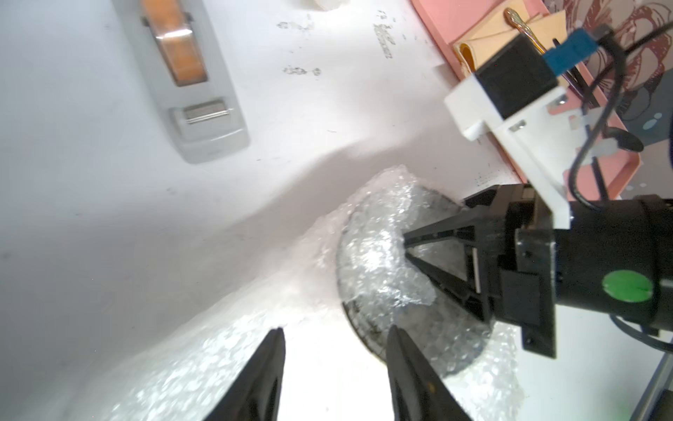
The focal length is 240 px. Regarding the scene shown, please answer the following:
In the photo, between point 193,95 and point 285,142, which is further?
point 285,142

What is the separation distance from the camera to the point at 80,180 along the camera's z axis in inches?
6.19

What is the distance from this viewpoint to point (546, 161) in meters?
0.11

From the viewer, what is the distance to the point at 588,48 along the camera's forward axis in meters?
0.10

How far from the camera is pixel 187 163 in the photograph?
7.07 inches

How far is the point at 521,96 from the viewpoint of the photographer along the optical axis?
0.11m

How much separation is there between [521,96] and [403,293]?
118 millimetres

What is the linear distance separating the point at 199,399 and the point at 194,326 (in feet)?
0.14

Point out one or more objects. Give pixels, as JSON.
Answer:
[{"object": "bubble wrap", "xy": [374, 251]}]

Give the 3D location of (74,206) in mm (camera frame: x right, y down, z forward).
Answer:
(-170, 0, 153)

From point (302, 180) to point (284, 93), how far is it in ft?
0.27

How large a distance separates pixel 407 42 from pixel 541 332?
0.30 metres

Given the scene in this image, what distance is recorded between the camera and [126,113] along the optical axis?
0.576ft

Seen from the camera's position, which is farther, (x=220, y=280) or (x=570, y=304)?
(x=220, y=280)

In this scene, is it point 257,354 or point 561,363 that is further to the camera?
point 561,363

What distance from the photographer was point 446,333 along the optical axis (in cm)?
14.2

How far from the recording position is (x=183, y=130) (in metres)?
0.15

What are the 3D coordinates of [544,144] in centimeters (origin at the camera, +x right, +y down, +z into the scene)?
(10.2, -2.8, 11.4)
